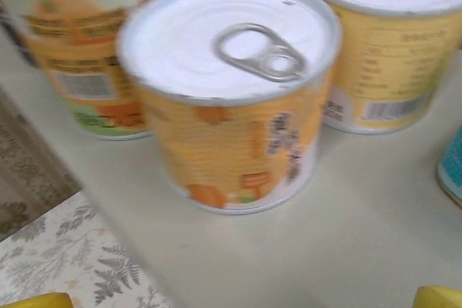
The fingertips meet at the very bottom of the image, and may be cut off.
In the wrist camera, up or down from the end effector centerline, how far is the yellow can located at (229, 103)? It's 0.05 m up.
By how much should the gripper move forward to bring its tips level with the yellow can located at (229, 103)? Looks like 0.03 m.
